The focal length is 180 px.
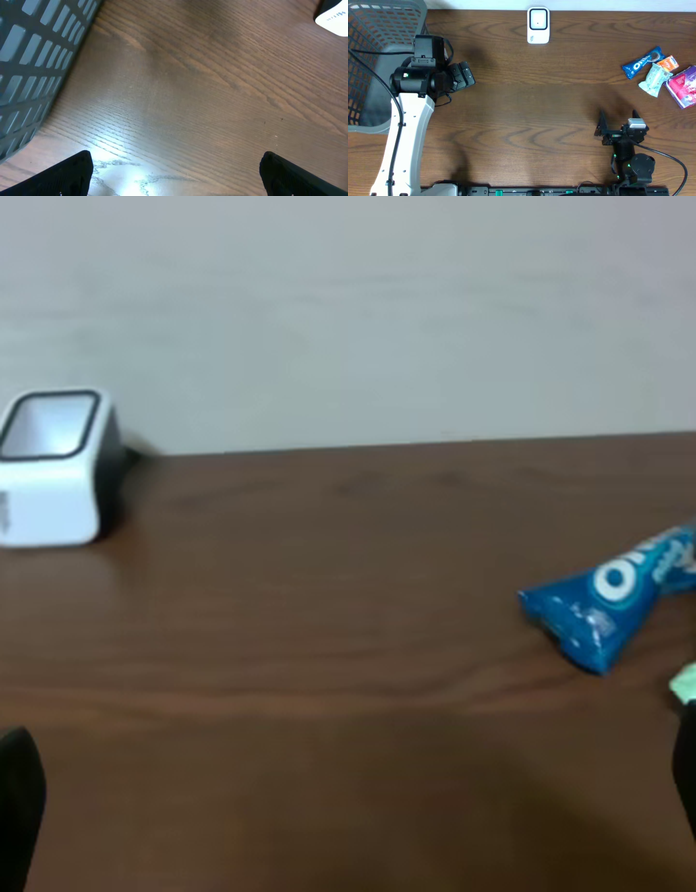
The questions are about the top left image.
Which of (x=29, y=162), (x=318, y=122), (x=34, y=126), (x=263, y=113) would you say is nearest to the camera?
(x=34, y=126)

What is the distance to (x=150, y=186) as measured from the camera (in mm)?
306

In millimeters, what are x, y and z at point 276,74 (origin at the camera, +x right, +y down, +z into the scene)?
(196, -47, 340)

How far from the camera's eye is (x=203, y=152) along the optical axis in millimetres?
321

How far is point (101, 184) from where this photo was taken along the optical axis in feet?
0.952

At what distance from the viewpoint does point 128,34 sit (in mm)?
284

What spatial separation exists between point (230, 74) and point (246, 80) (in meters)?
0.035

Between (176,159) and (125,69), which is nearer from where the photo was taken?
(125,69)

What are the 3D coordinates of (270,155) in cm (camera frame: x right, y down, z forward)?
(4.8, 2.9, 8.8)

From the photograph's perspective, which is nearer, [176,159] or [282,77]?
[176,159]

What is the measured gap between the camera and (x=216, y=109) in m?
0.320

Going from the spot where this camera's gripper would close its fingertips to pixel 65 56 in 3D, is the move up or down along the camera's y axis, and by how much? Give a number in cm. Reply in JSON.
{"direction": "up", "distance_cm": 8.9}

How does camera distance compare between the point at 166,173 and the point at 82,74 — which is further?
the point at 166,173

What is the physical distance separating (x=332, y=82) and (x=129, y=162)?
437mm

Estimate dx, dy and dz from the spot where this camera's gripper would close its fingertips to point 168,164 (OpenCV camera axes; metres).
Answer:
(-0.011, 0.082, 0.214)

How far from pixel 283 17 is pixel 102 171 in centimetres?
43.1

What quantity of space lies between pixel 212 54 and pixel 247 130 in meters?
0.157

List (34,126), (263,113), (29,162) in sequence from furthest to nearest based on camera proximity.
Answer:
(263,113) > (29,162) > (34,126)

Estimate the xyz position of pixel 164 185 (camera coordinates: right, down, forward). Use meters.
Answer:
(-0.019, 0.153, 0.311)

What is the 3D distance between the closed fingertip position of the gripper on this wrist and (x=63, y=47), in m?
0.205

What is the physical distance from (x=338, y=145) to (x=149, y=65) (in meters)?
0.435

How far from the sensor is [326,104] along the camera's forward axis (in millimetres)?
368

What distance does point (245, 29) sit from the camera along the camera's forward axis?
322 millimetres

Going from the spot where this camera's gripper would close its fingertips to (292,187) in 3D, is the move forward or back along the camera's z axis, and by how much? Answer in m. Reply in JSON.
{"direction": "back", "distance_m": 0.023}

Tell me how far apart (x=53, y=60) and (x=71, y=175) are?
0.173 metres

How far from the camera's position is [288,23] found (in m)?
0.338

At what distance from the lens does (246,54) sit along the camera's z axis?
1.066 ft
